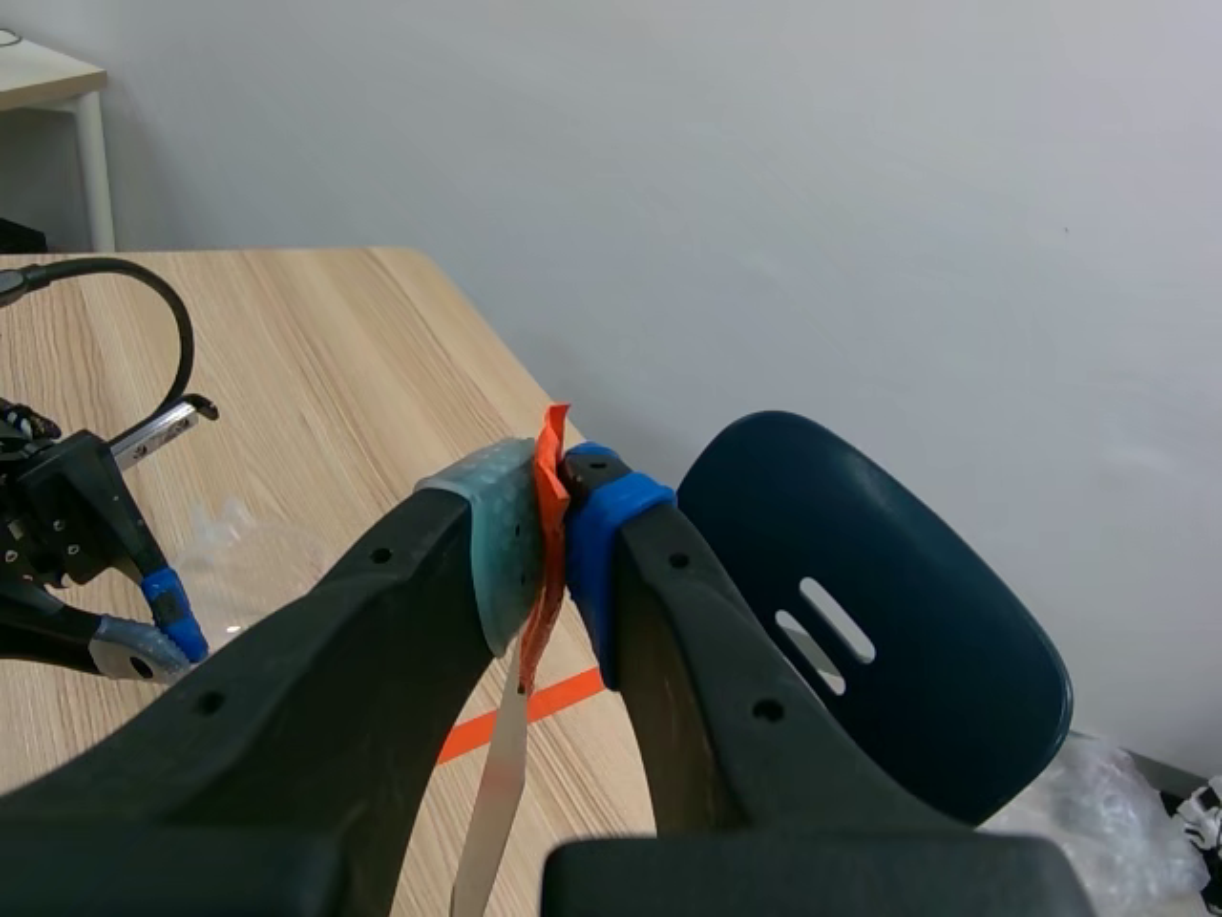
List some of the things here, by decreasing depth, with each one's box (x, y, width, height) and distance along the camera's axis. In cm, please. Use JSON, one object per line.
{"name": "clear plastic bag", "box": [985, 736, 224, 181], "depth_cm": 159.8}
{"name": "dark blue plastic chair", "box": [678, 413, 393, 412], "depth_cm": 68.2}
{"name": "clear plastic bag", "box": [174, 499, 160, 152], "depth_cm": 55.0}

